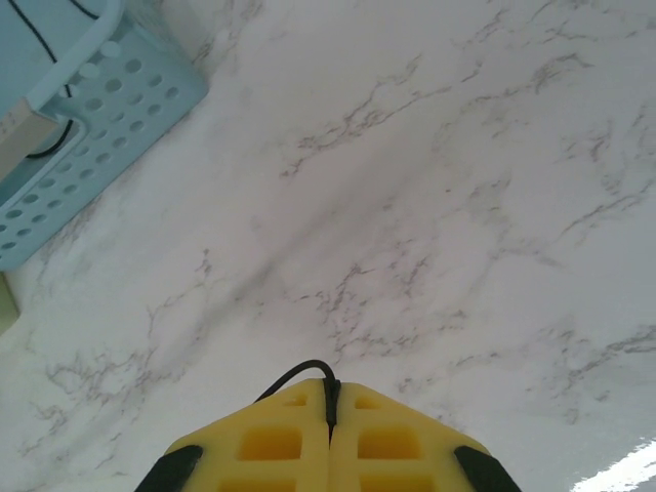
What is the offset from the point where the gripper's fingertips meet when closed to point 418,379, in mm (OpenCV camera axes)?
(43, 28, 101)

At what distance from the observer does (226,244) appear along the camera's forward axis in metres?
0.237

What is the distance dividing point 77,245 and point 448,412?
256mm

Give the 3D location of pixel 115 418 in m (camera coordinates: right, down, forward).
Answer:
(-0.132, 0.105, 0.249)

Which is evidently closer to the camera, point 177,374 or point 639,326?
point 639,326

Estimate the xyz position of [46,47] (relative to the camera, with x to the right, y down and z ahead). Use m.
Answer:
(-0.209, -0.150, 0.297)

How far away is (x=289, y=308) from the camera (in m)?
0.220

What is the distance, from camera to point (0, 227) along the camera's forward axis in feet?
0.782

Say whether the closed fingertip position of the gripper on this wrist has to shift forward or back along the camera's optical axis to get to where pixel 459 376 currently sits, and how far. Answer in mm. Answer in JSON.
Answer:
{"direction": "forward", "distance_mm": 96}

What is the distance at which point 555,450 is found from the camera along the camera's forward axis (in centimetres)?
17.4

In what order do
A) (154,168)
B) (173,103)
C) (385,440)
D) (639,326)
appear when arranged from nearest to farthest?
(385,440) < (639,326) < (173,103) < (154,168)

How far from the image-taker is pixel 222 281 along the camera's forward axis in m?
0.235

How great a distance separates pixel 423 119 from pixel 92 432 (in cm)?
27.3

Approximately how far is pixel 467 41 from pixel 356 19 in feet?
0.210

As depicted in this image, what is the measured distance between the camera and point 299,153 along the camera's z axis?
0.749ft

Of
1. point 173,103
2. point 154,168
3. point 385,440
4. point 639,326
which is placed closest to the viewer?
point 385,440

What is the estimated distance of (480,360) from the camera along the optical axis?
18.7 cm

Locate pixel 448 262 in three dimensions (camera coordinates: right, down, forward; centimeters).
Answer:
(5.8, 0.7, 19.6)

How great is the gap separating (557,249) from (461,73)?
99mm

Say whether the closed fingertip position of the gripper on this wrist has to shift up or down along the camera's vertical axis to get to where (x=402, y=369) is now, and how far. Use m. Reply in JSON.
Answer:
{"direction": "down", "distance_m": 0.023}

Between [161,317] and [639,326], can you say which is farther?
[161,317]

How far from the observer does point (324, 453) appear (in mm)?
63

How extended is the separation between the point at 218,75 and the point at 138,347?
0.177 meters

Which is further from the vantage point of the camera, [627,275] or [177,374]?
[177,374]

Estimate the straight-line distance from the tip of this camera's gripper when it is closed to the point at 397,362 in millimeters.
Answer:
113

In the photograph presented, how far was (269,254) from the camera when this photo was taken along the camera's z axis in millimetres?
227

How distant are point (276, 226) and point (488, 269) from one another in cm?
11.3
